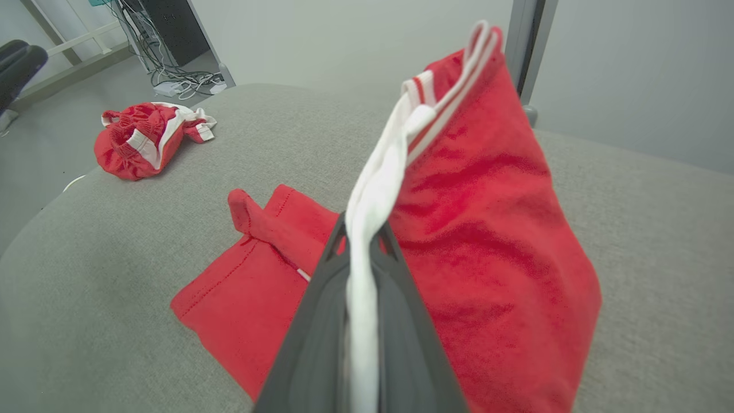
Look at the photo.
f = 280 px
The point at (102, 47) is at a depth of 2.33 m.
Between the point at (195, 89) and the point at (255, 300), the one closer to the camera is the point at (255, 300).
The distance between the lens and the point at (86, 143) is 1.47 m.
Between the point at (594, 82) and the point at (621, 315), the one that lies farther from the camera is the point at (594, 82).
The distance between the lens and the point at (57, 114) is 1.89 m.
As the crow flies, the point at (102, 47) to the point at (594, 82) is 3.48 m.
